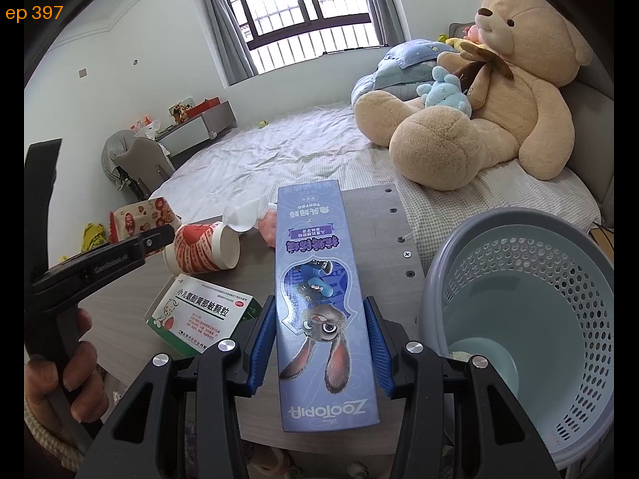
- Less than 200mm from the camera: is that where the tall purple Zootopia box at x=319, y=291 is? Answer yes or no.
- Yes.
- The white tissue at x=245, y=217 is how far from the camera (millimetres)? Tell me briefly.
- Close to 247mm.
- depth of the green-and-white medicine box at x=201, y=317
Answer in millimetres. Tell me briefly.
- The depth is 182mm.
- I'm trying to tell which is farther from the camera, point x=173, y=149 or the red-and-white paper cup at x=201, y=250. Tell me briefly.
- Point x=173, y=149, I'd say.
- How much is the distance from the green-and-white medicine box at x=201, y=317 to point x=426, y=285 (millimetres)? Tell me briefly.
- The distance is about 196mm.
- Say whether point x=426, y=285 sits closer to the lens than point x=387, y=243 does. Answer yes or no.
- Yes.
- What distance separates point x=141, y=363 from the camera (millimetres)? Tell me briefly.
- Close to 187mm.
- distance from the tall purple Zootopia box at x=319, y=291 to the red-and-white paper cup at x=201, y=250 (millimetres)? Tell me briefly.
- 177mm or so.
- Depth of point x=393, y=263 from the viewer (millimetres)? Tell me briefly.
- 212mm or so.
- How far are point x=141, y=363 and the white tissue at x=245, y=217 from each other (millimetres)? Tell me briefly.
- My estimate is 231mm.
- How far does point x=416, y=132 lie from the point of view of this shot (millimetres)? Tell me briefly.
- Point x=416, y=132 sits about 332mm away.
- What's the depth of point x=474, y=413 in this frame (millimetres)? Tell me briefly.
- Estimated at 43mm.
